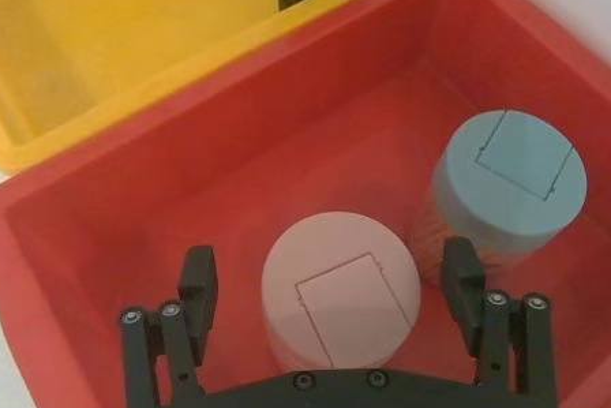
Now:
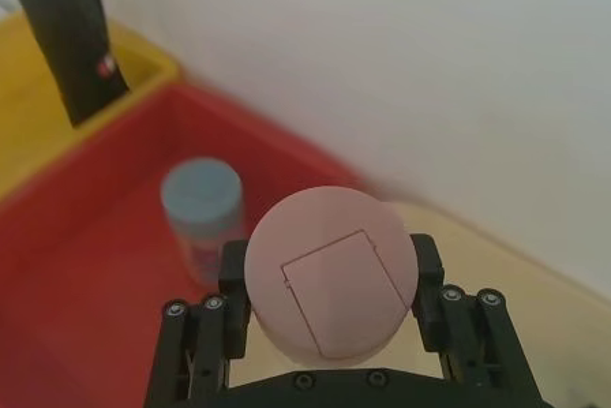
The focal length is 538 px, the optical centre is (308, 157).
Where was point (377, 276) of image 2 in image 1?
moved
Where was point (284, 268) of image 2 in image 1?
moved
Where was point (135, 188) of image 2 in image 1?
[346, 104]
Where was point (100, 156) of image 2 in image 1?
[324, 51]
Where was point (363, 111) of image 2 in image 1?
out of view
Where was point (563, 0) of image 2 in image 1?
out of view
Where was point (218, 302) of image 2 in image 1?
on the gripper
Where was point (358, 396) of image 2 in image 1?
on the gripper
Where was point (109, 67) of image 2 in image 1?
out of view
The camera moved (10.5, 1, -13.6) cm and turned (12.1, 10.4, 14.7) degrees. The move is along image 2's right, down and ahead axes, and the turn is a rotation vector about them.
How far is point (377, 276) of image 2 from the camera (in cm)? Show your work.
Same point in image 1: it moved, so can't triangulate
Depth by eye: about 15.4 cm
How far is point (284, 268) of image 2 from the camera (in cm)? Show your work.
Same point in image 1: it moved, so can't triangulate
Depth by eye: about 15.5 cm
